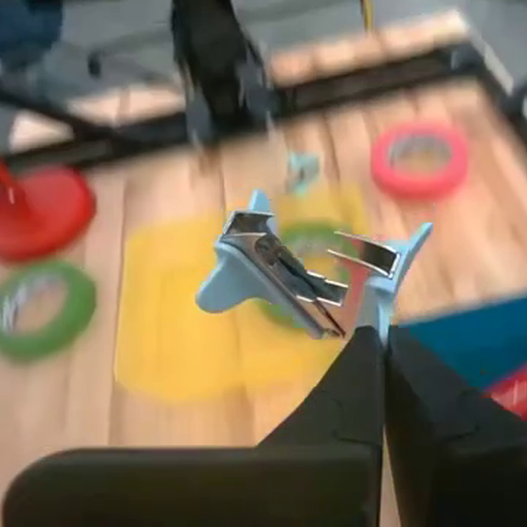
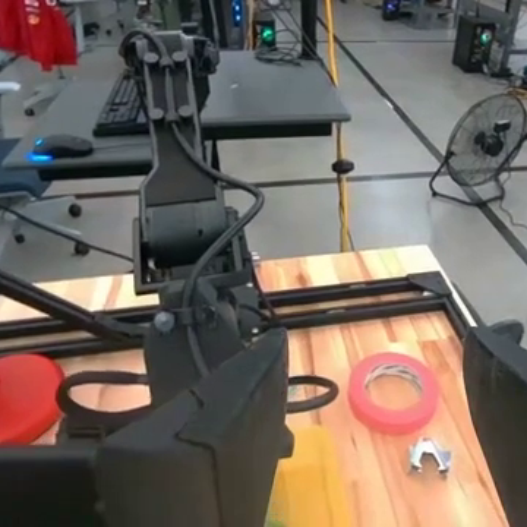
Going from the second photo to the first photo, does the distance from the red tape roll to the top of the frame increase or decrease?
decrease
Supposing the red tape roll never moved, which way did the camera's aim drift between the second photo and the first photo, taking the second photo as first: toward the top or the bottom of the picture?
the bottom
